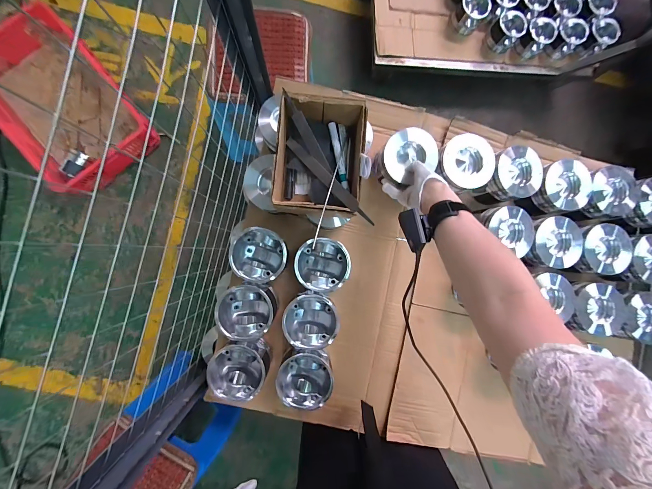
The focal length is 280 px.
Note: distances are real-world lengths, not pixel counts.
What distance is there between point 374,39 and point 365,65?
6.05 inches

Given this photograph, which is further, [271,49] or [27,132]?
[27,132]

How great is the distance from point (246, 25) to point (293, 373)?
64.3cm

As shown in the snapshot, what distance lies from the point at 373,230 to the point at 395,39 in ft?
3.05

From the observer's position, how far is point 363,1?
1.20 metres

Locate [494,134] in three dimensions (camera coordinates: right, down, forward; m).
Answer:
(0.423, -0.276, 0.703)

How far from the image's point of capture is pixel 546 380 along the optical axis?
0.718ft

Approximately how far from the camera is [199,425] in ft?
3.87

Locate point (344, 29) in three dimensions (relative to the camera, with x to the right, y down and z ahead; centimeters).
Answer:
(8.3, -96.3, 125.9)

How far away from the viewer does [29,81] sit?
113.2 cm

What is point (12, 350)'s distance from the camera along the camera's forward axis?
3.802ft

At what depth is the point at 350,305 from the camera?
0.68 meters

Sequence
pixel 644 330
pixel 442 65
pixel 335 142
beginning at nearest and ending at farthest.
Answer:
pixel 335 142 < pixel 644 330 < pixel 442 65

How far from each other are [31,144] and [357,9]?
147.1 centimetres

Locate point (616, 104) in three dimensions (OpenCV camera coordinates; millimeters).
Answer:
(1395, -674, 1348)

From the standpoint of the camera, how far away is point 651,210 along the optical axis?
2.147 feet

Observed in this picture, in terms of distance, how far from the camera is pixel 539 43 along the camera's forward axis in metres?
1.12

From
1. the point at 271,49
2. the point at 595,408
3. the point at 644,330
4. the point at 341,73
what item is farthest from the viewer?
the point at 341,73

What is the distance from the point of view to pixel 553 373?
21.9cm

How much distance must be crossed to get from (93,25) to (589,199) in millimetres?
1794

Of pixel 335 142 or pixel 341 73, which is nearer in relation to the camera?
pixel 335 142

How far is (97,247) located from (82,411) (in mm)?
658

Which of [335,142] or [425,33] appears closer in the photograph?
[335,142]
